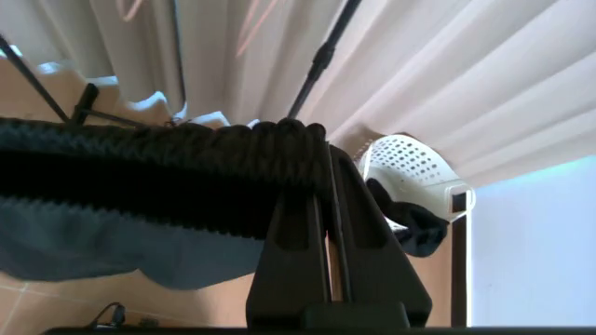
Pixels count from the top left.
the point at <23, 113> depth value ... 1191 millimeters.
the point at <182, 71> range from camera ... 1027 millimeters.
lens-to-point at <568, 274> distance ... 999 millimeters.
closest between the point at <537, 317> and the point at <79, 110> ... The point at <537, 317>.
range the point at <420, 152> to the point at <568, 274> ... 635 millimeters.
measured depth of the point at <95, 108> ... 1268 millimeters.
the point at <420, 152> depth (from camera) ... 1285 millimeters.
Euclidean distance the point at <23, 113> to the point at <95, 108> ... 250 millimeters.
